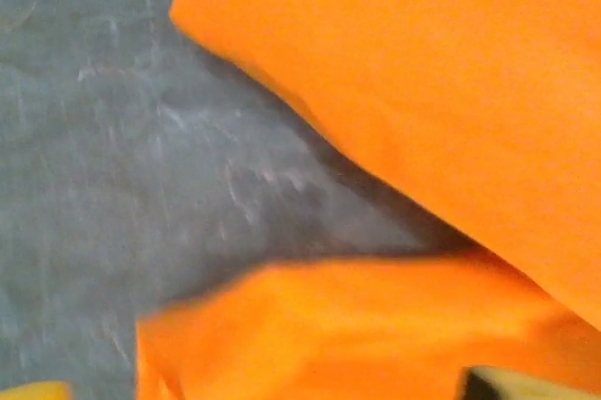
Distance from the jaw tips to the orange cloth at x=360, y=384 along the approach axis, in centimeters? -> Roughly 8.4 centimeters
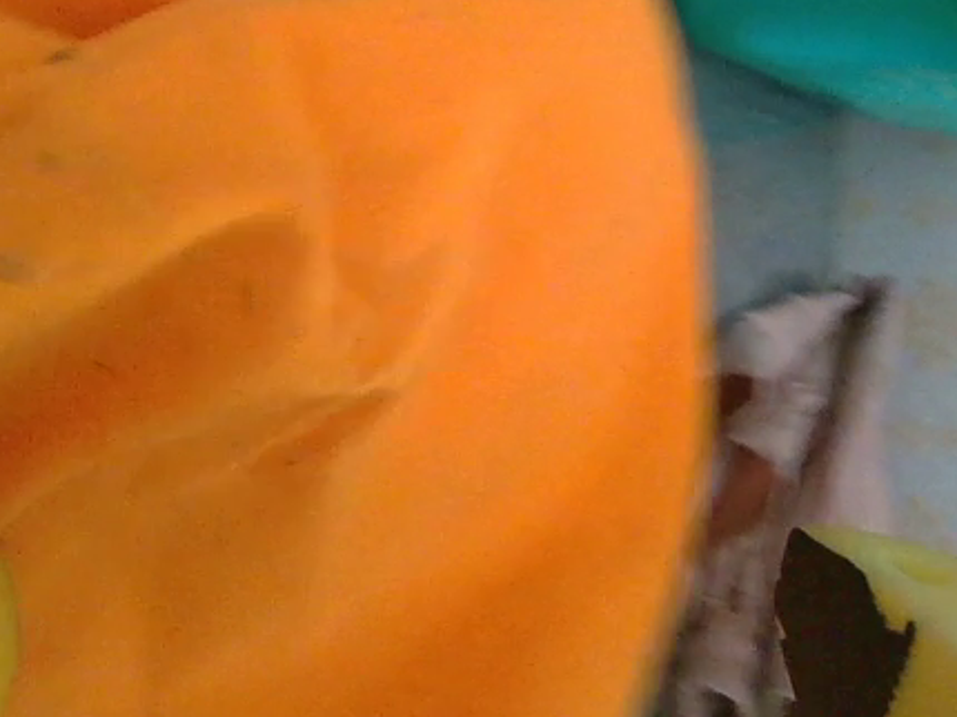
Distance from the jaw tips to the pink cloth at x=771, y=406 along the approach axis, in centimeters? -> Roughly 21.0 centimeters
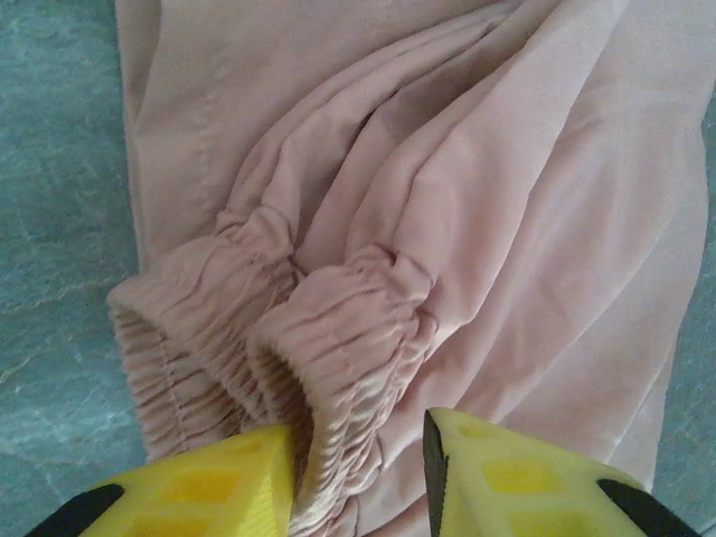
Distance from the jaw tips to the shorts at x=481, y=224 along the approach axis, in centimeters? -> Roughly 4.3 centimeters
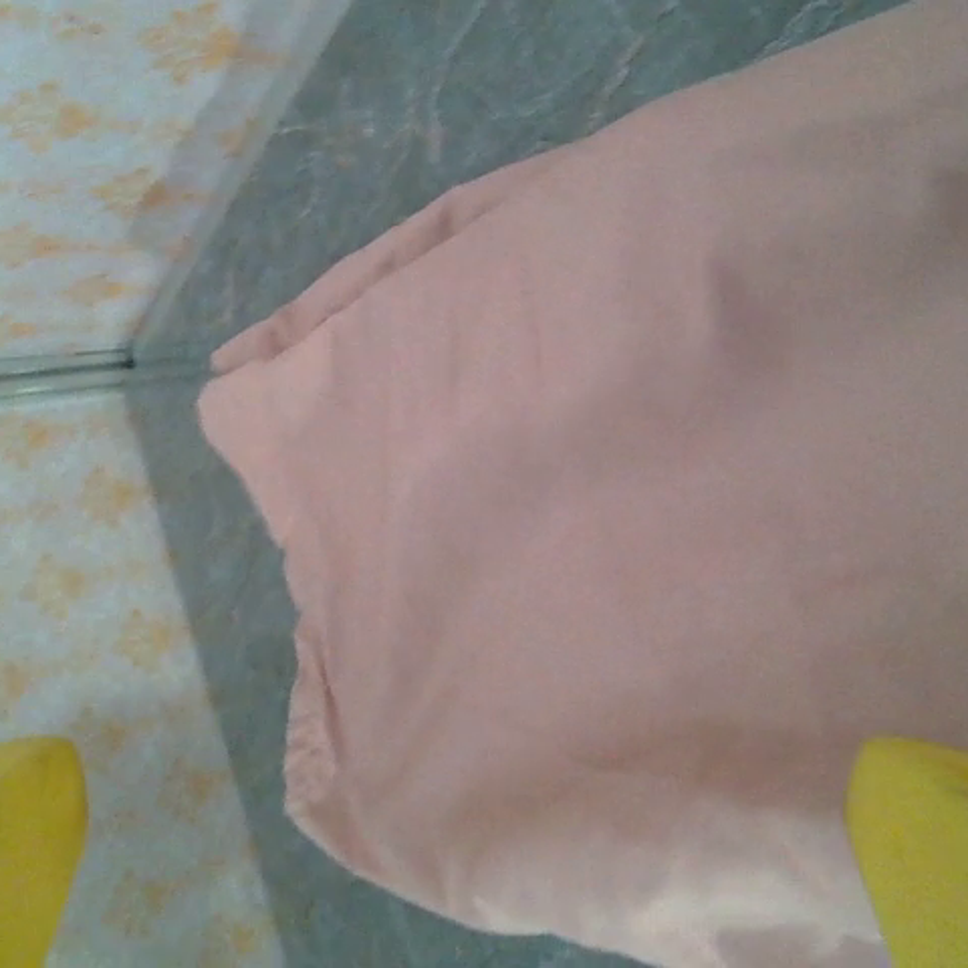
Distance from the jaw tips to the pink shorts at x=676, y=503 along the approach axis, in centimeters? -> Roughly 13.7 centimeters
